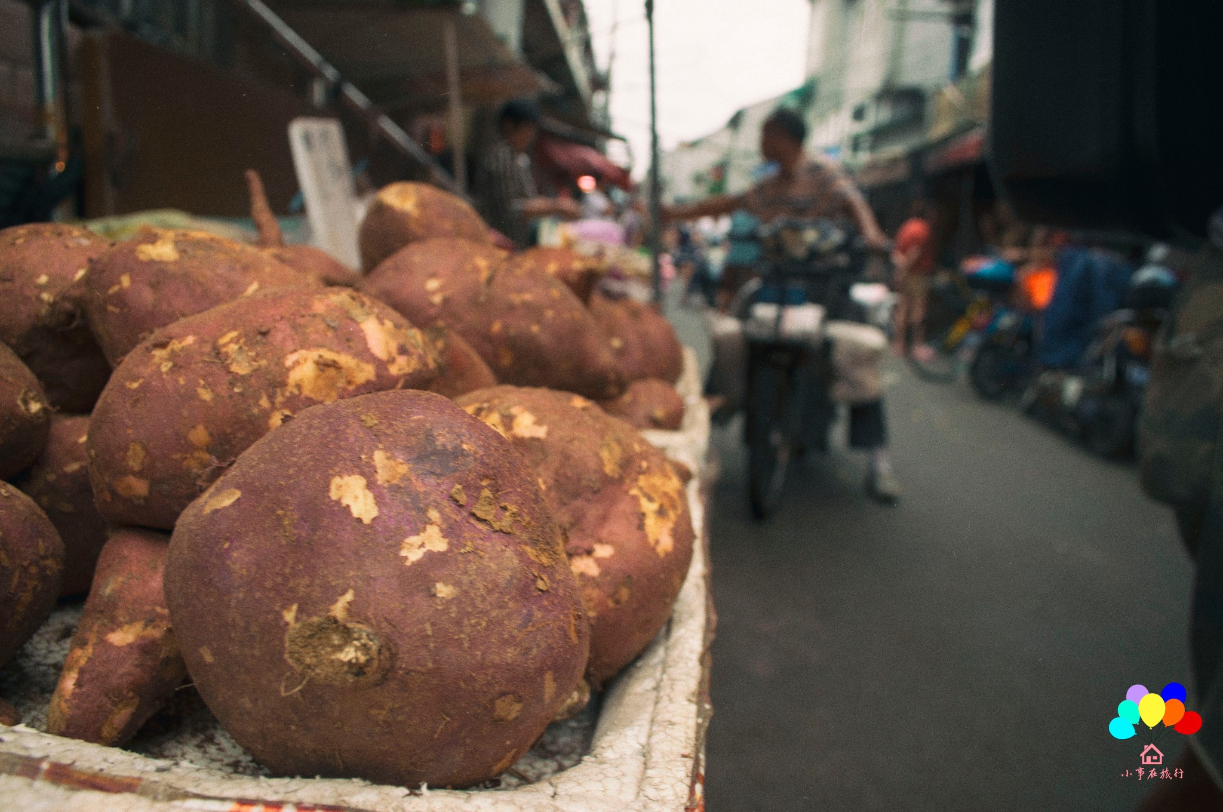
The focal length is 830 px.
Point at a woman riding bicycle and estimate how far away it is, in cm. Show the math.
Location: (810, 200)
Opposite edges: (770, 116), (894, 498)
Span in the image = √((894 − 770)² + (498 − 116)²) = 402 px
True span ≈ 175.8 cm
Depth = focal length × true span / span in the image = 830 × 175.8 / 402 = 363.0 cm
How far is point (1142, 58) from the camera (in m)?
1.656
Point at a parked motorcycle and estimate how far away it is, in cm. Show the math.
Location: (1108, 371)
Opposite edges: (1074, 434), (1167, 270)
Span in the image = √((1167 − 1074)² + (434 − 270)²) = 189 px
True span ≈ 99.1 cm
Depth = focal length × true span / span in the image = 830 × 99.1 / 189 = 435.2 cm
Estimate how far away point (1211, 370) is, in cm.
171.9
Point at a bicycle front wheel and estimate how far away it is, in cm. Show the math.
Location: (768, 437)
Opposite edges: (765, 519), (772, 365)
Span in the image = √((772 − 765)² + (519 − 365)²) = 154 px
True span ≈ 62.3 cm
Depth = focal length × true span / span in the image = 830 × 62.3 / 154 = 335.8 cm
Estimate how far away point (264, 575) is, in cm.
110.4
